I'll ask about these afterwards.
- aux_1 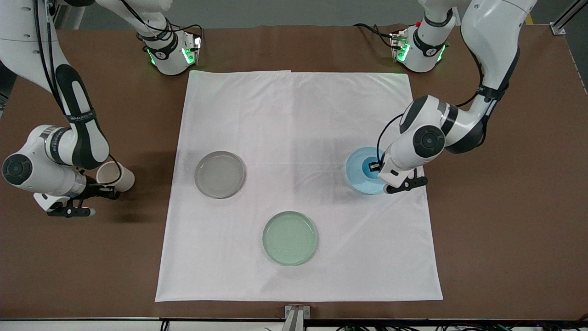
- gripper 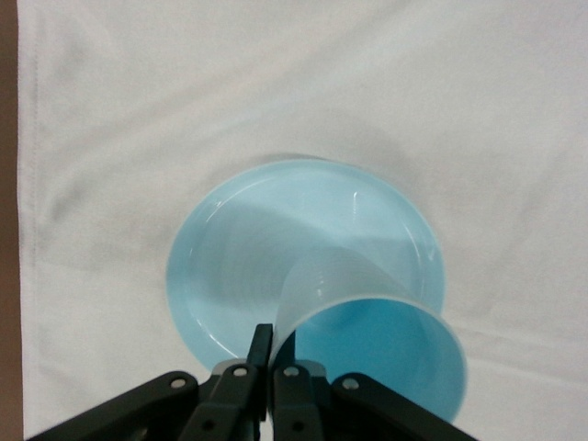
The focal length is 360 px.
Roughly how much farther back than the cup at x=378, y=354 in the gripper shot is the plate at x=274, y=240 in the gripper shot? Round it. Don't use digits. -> Four centimetres
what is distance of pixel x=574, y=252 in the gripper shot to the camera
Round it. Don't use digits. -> Twenty-four centimetres
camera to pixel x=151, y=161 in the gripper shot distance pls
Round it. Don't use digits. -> Twenty-three centimetres
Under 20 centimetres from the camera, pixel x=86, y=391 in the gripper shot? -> Nope
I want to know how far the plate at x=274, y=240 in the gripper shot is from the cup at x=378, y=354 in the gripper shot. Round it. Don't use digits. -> Nine centimetres
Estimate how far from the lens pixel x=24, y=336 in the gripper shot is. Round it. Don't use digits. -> Twenty-seven centimetres
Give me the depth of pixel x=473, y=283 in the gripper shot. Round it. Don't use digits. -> Twenty-five centimetres
